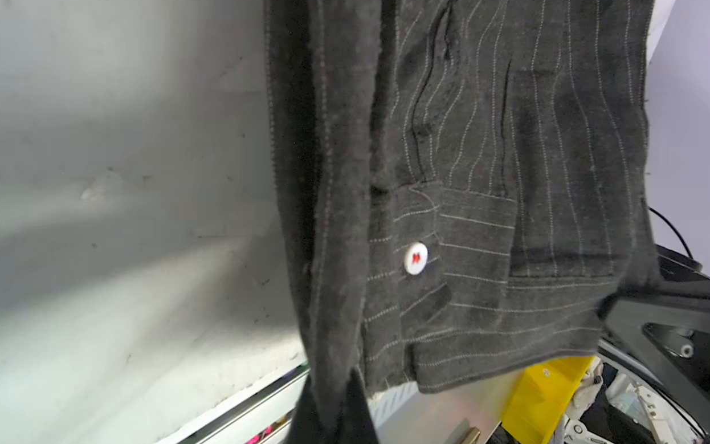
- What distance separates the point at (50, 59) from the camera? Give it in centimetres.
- Roughly 6.9 cm from the viewpoint.
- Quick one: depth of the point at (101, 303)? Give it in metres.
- Estimated at 0.104 m.
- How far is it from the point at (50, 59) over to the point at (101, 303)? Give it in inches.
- Around 2.4 in.
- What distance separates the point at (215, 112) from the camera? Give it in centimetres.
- The depth is 10.0 cm.
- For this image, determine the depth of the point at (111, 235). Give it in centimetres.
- Looks like 9.6 cm.
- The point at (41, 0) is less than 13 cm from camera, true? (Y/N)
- Y
